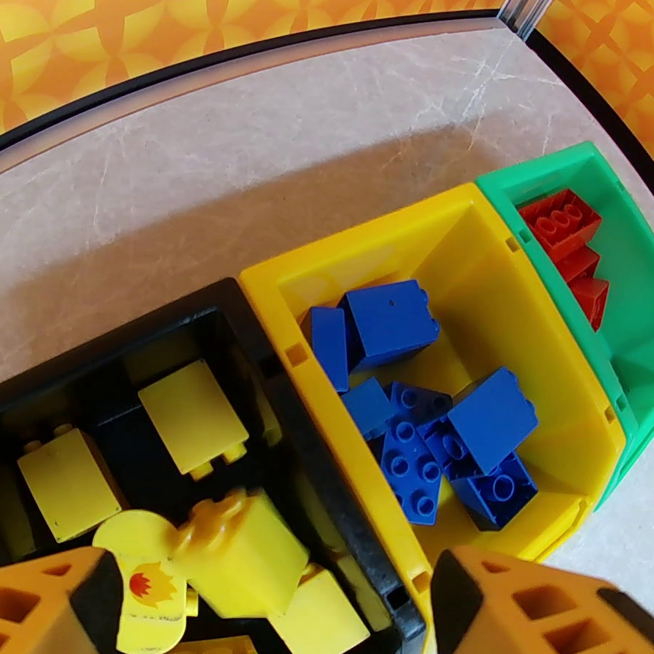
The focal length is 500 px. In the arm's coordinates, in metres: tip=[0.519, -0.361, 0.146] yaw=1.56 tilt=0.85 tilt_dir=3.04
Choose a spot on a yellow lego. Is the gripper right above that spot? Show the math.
Yellow lego: pixel (193, 416)
Where the gripper would land: (217, 534)
Gap right in the image ≈ -0.008 m
Gap up in the image ≈ 0.046 m
Image right, in the arm's axes = (cos(yaw), sin(yaw)) = (cos(1.56), sin(1.56)) = (0.011, 1.000)
Image up, in the arm's axes = (-sin(yaw), cos(yaw)) = (-1.000, 0.011)
Move = gap right × image right + gap up × image up = -0.008 × (0.011, 1.000) + 0.046 × (-1.000, 0.011) = (-0.046, -0.007) m
Target = tip + move = (0.519, -0.361) + (-0.046, -0.007) = (0.473, -0.368) m
Length of the move = √((-0.046)² + (-0.007)²) = 0.047 m
Lined up (within 0.02 m)? 0.047 ≥ 0.02, so no
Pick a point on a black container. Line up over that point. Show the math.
Black container: pixel (86, 388)
Where the gripper would land: (217, 534)
Gap right in the image ≈ -0.047 m
Gap up in the image ≈ 0.050 m
Image right, in the arm's axes = (cos(yaw), sin(yaw)) = (cos(1.56), sin(1.56)) = (0.011, 1.000)
Image up, in the arm's axes = (-sin(yaw), cos(yaw)) = (-1.000, 0.011)
Move = gap right × image right + gap up × image up = -0.047 × (0.011, 1.000) + 0.050 × (-1.000, 0.011) = (-0.051, -0.046) m
Target = tip + move = (0.519, -0.361) + (-0.051, -0.046) = (0.468, -0.407) m
Length of the move = √((-0.051)² + (-0.046)²) = 0.069 m
Lined up before the move (within 0.02 m)? 0.069 ≥ 0.02, so no
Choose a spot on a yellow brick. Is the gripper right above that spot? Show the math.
Yellow brick: pixel (320, 625)
Where the gripper would land: (217, 534)
Gap right in the image ≈ 0.041 m
Gap up in the image ≈ -0.041 m
Image right, in the arm's axes = (cos(yaw), sin(yaw)) = (cos(1.56), sin(1.56)) = (0.011, 1.000)
Image up, in the arm's axes = (-sin(yaw), cos(yaw)) = (-1.000, 0.011)
Move = gap right × image right + gap up × image up = 0.041 × (0.011, 1.000) + (-0.041) × (-1.000, 0.011) = (0.041, 0.041) m
Target = tip + move = (0.519, -0.361) + (0.041, 0.041) = (0.560, -0.320) m
Length of the move = √(0.041² + 0.041²) = 0.058 m
Lined up (within 0.02 m)? 0.058 ≥ 0.02, so no
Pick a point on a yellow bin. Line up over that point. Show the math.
Yellow bin: pixel (496, 314)
Where the gripper would land: (217, 534)
Gap right in the image ≈ 0.128 m
Gap up in the image ≈ 0.089 m
Image right, in the arm's axes = (cos(yaw), sin(yaw)) = (cos(1.56), sin(1.56)) = (0.011, 1.000)
Image up, in the arm's axes = (-sin(yaw), cos(yaw)) = (-1.000, 0.011)
Move = gap right × image right + gap up × image up = 0.128 × (0.011, 1.000) + 0.089 × (-1.000, 0.011) = (-0.088, 0.129) m
Target = tip + move = (0.519, -0.361) + (-0.088, 0.129) = (0.431, -0.232) m
Length of the move = √((-0.088)² + 0.129²) = 0.156 m
Lined up before the move (within 0.02 m)? 0.156 ≥ 0.02, so no
